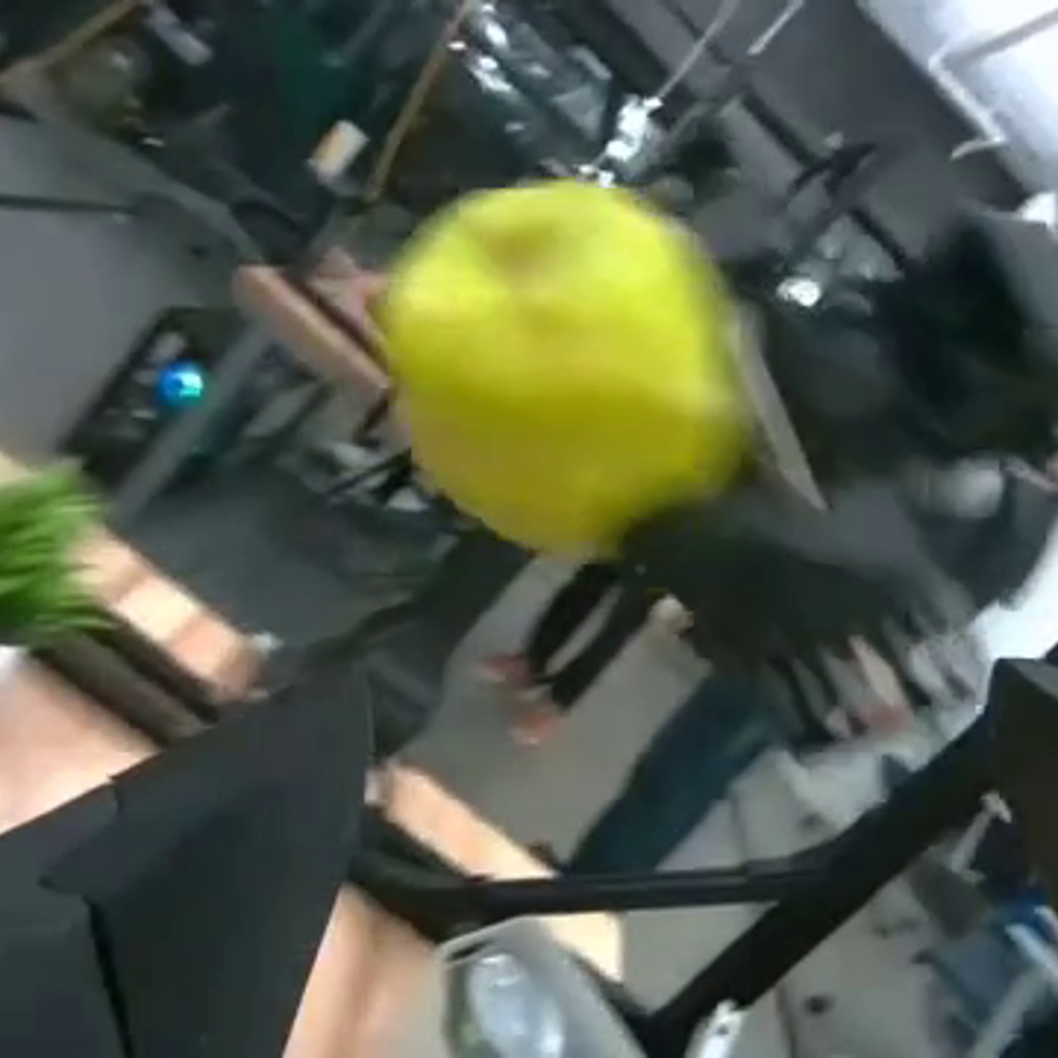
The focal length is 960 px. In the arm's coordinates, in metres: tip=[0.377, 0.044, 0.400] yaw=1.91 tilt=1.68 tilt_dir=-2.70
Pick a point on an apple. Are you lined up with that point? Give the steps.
Apple: pixel (553, 371)
Where the gripper would land, going straight down: below the picture
Offset right in the picture ≈ -0.038 m
Offset up in the picture ≈ 0.075 m
Picture right, in the arm's axes = (cos(yaw), sin(yaw)) = (cos(1.91), sin(1.91)) = (-0.333, 0.943)
Picture up, in the arm's axes = (-sin(yaw), cos(yaw)) = (-0.943, -0.333)
Move = offset right * picture right + offset up * picture up = -0.038 * (-0.333, 0.943) + 0.075 * (-0.943, -0.333) = (-0.058, -0.061) m
Target = tip + move = (0.377, 0.044) + (-0.058, -0.061) = (0.319, -0.017) m
Distance to move = sqrt((-0.058)^2 + (-0.061)^2) = 0.084 m
Lined up (within 0.02 m)? 0.084 >= 0.02, so no
